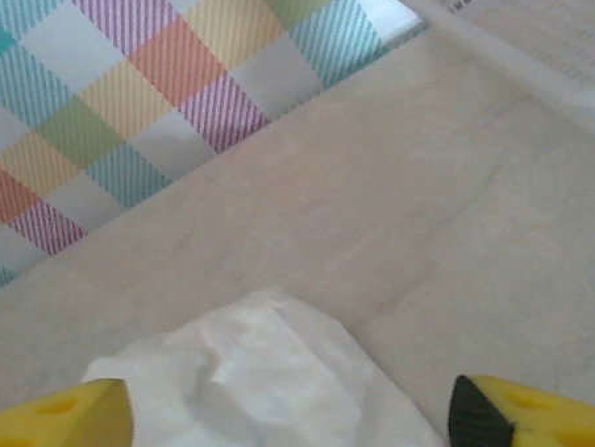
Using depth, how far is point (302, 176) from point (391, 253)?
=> 167mm
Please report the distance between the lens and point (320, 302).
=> 428mm
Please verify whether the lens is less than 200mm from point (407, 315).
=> no
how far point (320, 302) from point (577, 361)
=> 192mm
